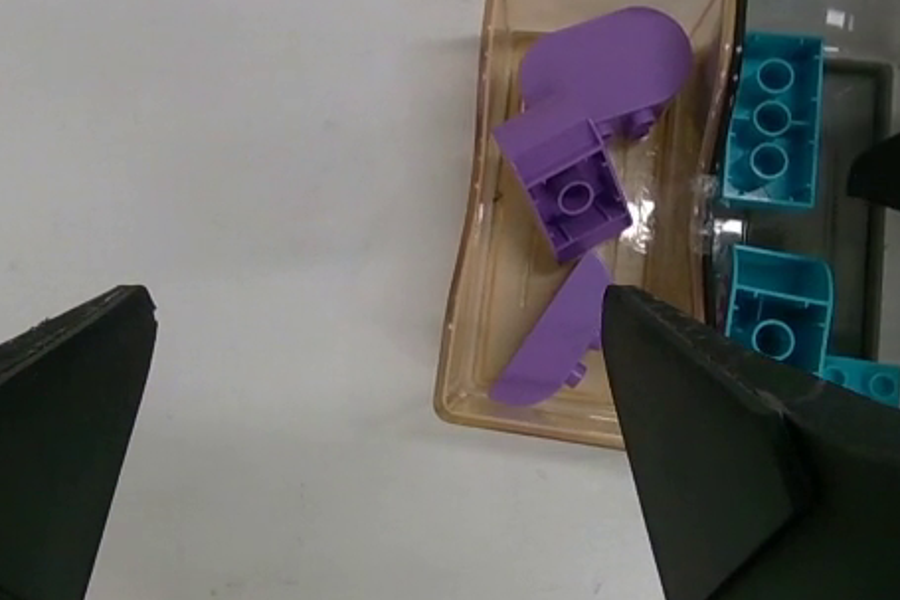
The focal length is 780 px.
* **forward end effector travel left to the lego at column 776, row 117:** 12 cm
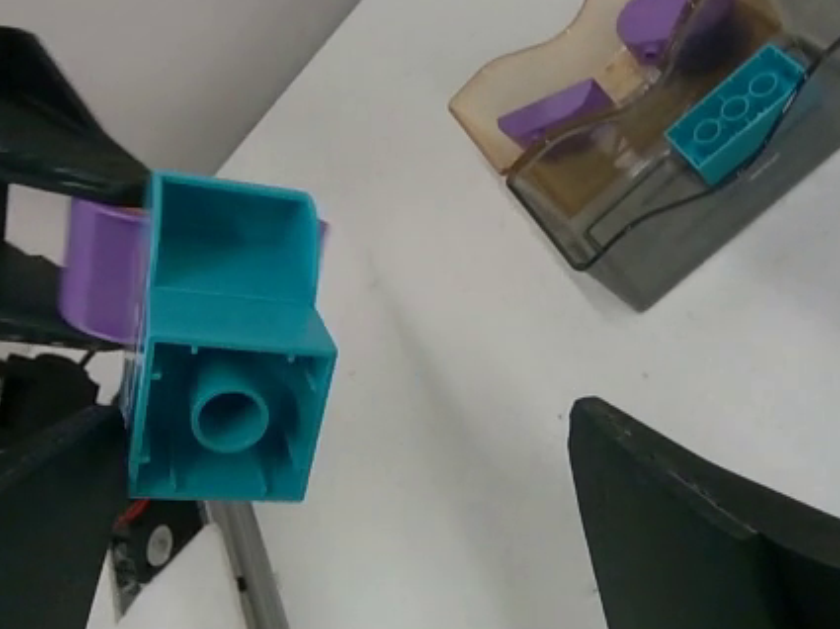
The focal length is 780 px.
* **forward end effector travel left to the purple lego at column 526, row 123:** 29 cm
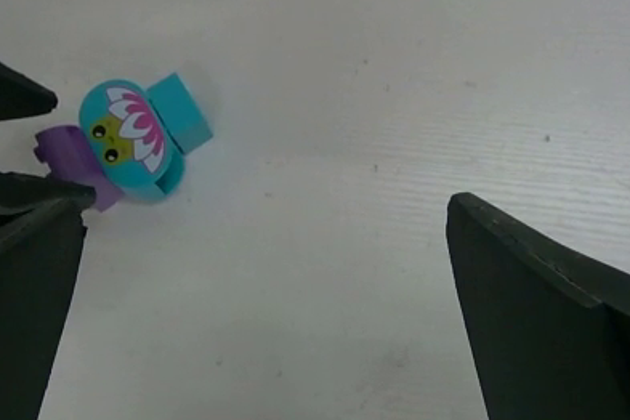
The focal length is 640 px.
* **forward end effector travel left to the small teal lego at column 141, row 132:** 13 cm
